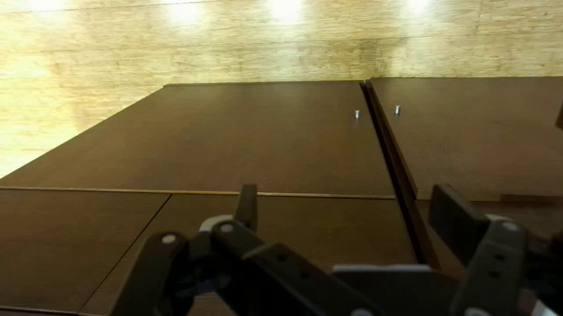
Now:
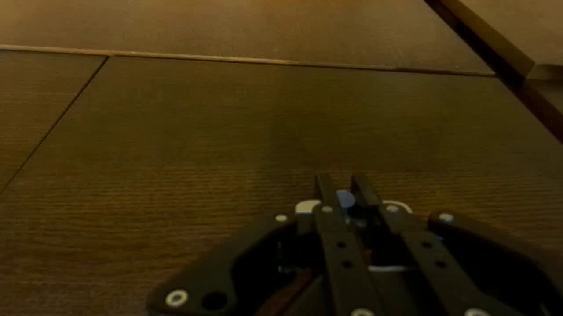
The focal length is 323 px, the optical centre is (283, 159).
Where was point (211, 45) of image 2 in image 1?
[226, 184]
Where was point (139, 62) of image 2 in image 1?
[186, 197]
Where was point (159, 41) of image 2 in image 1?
[199, 183]
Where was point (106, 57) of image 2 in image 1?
[171, 194]
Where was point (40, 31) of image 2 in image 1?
[141, 180]
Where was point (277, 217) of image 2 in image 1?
on the gripper
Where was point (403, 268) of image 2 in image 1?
on the gripper
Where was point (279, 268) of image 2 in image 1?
on the gripper
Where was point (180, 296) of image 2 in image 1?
on the gripper
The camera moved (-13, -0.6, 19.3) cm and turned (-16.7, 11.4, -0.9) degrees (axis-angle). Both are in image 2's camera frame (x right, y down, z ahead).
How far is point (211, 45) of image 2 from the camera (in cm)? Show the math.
Match in image 1: (226, 184)
Lens distortion: small
Without the rotation = (226, 184) rotated by (16.7, -11.4, 0.9) degrees = (154, 86)
Shift in x = 154 - 211 = -57 px
Pixels from centre = 154 - 283 = -129 px
Depth = (focal length * move right - pixels from centre * move ahead) / shift = (323 * (-13) - (-129) * 19.3) / (-57) = (-4199 - (-2489.7)) / (-57) = -1709.3 / (-57) = 30.0 cm
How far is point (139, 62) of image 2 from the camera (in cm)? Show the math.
Match in image 1: (186, 197)
Lens distortion: small
Without the rotation = (186, 197) rotated by (16.7, -11.4, 0.9) degrees = (109, 99)
Shift in y = 99 - 62 = 37 px
Pixels from centre = 99 - 159 = -60 px
Depth = (focal length * move down - pixels from centre * move ahead) / shift = (323 * (-0.6) - (-60) * 19.3) / 37 = (-193.8 - (-1158)) / 37 = 964.2 / 37 = 26.1 cm
